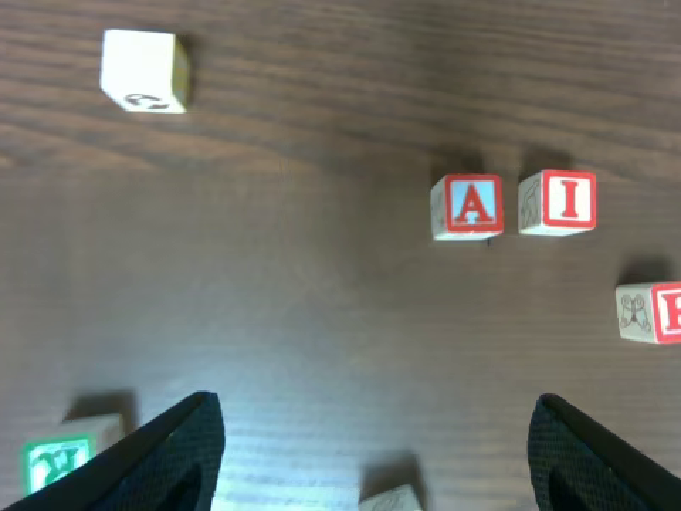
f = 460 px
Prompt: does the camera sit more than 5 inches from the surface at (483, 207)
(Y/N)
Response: Y.

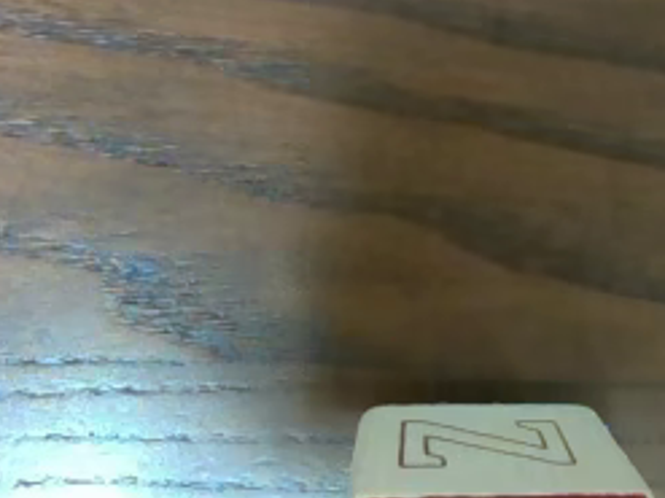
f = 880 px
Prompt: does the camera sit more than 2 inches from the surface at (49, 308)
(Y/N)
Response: Y.

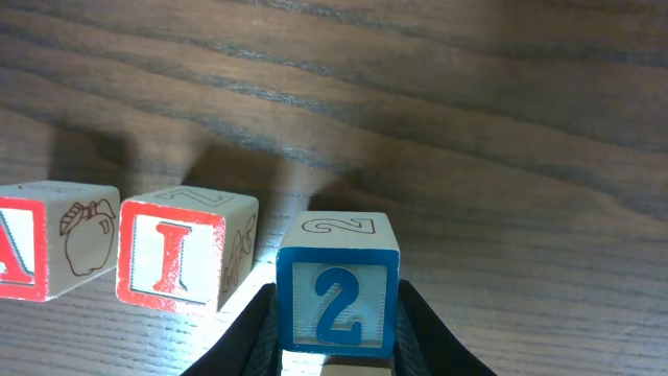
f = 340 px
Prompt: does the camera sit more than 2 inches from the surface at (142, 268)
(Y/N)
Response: Y.

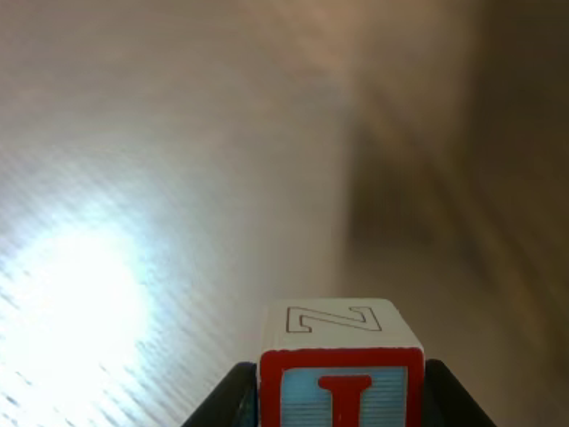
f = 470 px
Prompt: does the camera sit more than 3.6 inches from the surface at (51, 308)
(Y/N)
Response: Y.

